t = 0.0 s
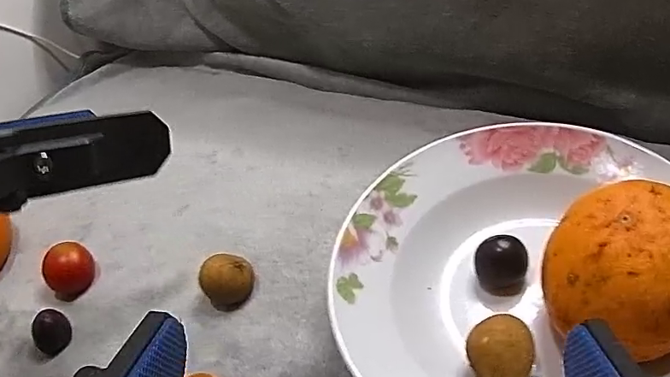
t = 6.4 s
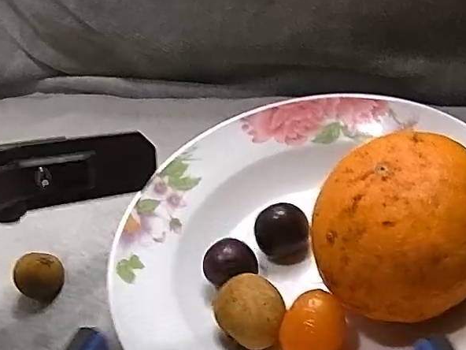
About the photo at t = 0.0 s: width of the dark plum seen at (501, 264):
0.9 inches
